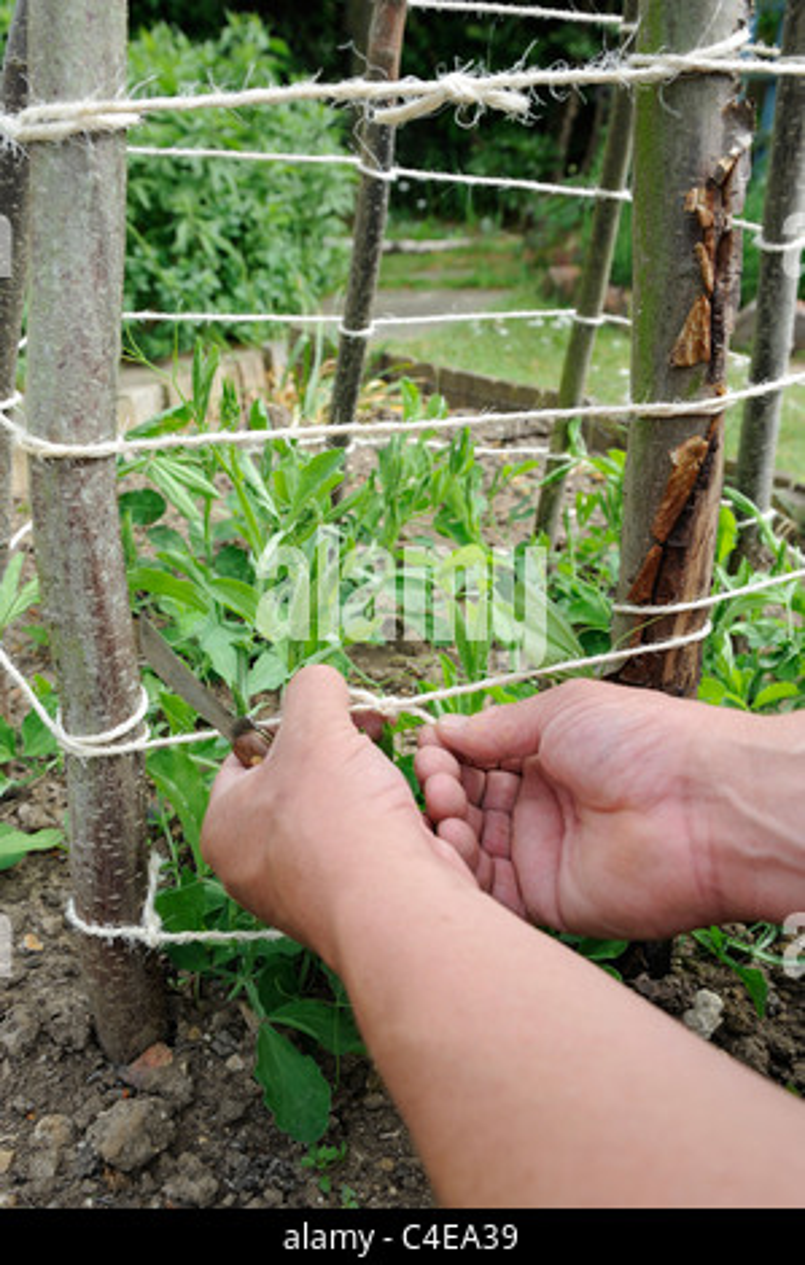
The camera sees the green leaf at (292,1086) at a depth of 90.9 cm.
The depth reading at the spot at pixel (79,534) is 83.8 cm.
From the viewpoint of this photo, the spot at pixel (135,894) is 92.0 cm away.
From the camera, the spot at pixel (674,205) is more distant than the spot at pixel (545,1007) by 21.2 cm.
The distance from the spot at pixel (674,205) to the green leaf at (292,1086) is 48.5 cm.
